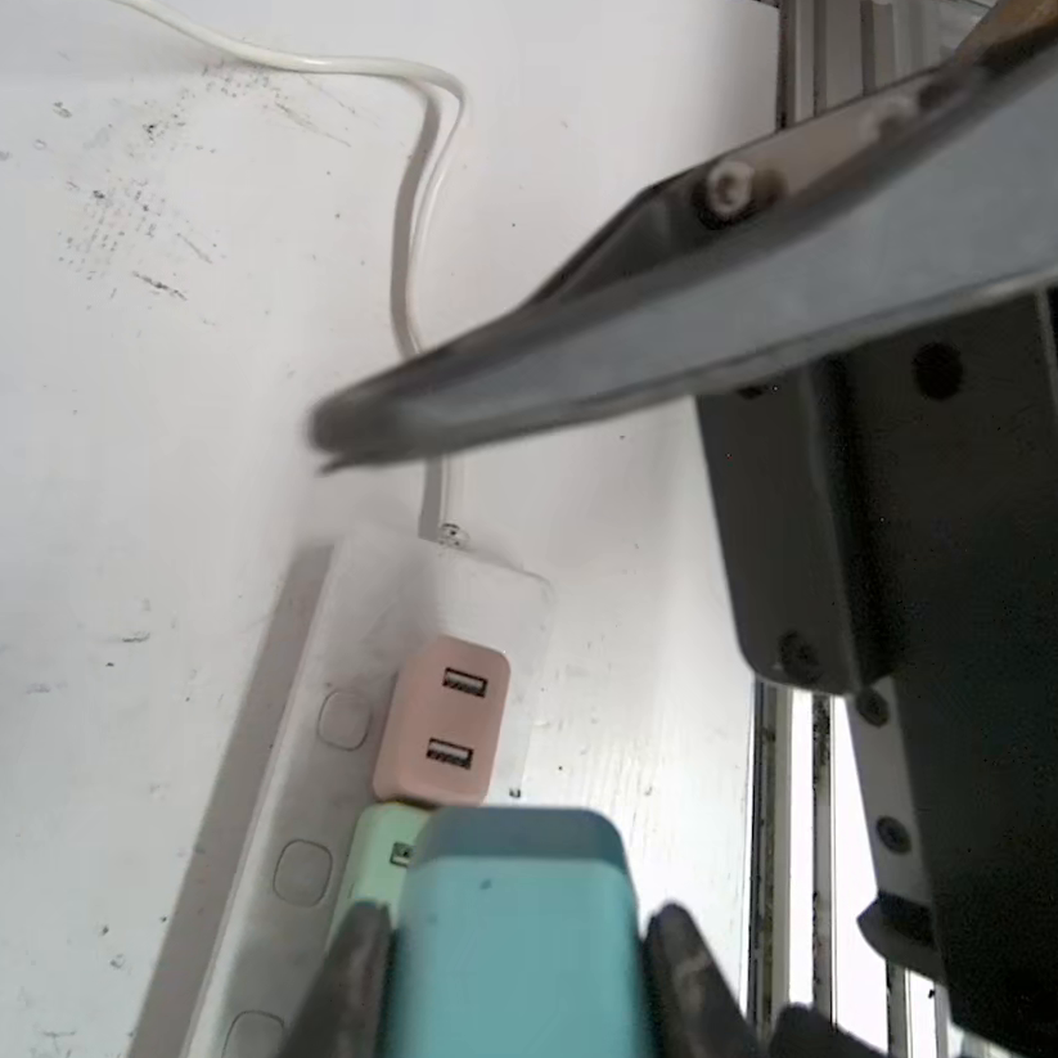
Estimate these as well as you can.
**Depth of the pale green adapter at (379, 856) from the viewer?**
22 centimetres.

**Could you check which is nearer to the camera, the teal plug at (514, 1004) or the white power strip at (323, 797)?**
The teal plug.

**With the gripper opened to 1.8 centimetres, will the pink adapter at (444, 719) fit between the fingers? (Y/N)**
N.

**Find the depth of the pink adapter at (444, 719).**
23 centimetres.

